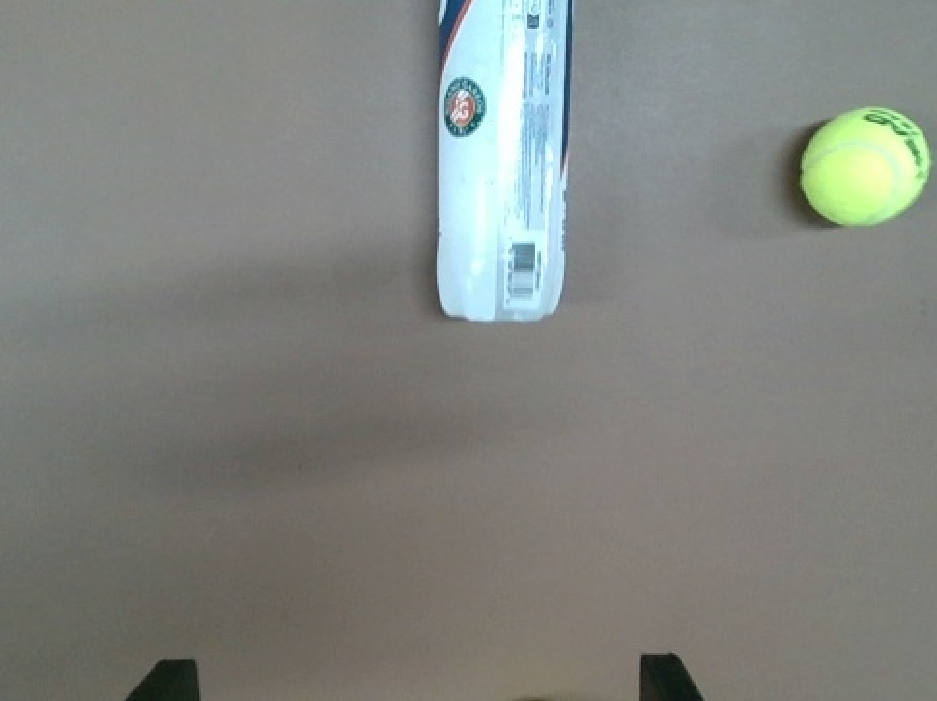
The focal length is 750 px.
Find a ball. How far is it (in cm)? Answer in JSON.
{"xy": [866, 161], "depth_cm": 40.7}
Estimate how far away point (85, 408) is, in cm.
50.2
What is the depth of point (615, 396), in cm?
50.4
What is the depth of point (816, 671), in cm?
57.1
